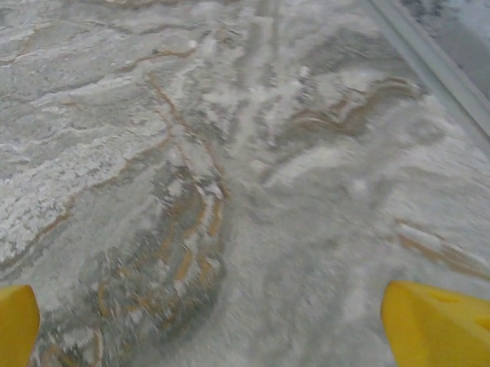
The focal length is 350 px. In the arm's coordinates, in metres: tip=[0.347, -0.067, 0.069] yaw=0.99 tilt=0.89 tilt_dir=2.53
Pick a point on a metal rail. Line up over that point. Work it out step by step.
Metal rail: at (419, 45)
Where the gripper would land: (206, 313)
Offset right in the picture ≈ 0.127 m
Offset up in the picture ≈ 0.142 m
Picture right, in the arm's axes = (cos(yaw), sin(yaw)) = (cos(0.99), sin(0.99)) = (0.549, 0.836)
Picture up, in the arm's axes = (-sin(yaw), cos(yaw)) = (-0.836, 0.549)
Move = offset right × picture right + offset up × picture up = 0.127 × (0.549, 0.836) + 0.142 × (-0.836, 0.549) = (-0.049, 0.184) m
New position = tip + move = (0.347, -0.067) + (-0.049, 0.184) = (0.298, 0.117) m
Distance to move = √((-0.049)² + 0.184²) = 0.190 m
Already lined up (within 0.02 m)? 0.190 ≥ 0.02, so no
